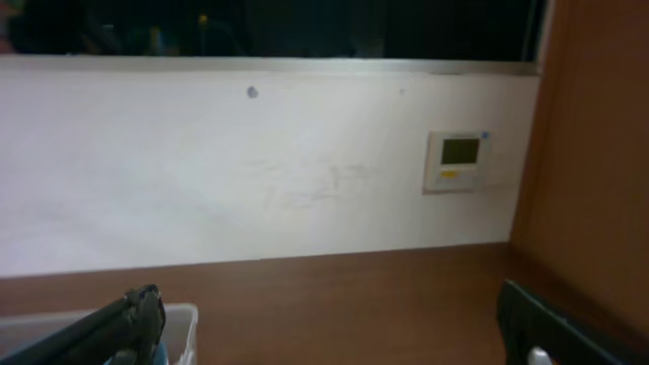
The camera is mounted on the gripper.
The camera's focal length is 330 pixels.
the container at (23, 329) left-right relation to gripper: left
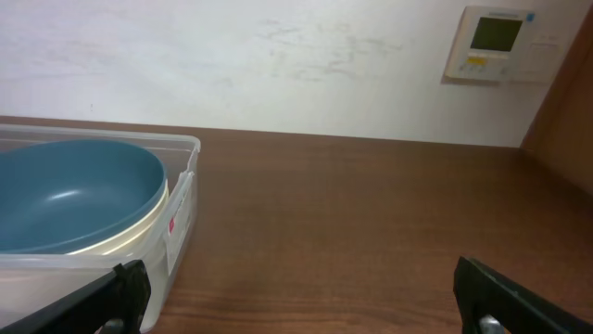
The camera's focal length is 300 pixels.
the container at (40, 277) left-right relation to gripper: left
